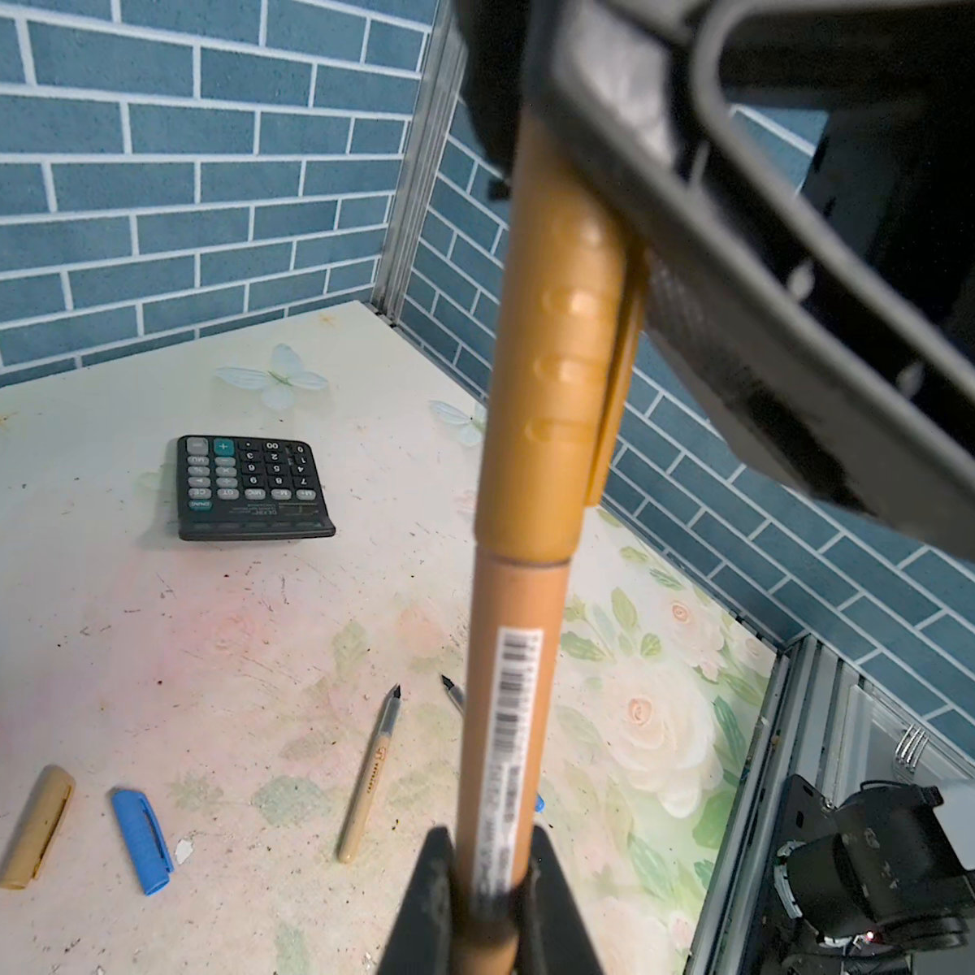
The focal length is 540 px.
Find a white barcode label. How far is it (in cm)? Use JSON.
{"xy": [515, 641], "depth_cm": 7.0}
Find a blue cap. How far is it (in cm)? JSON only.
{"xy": [136, 817], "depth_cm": 32.6}
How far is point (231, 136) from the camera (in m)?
0.51
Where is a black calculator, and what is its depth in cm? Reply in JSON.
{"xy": [250, 492], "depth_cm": 48.0}
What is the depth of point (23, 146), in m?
0.40
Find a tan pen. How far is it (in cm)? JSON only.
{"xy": [374, 760], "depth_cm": 39.9}
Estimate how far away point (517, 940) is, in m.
0.08
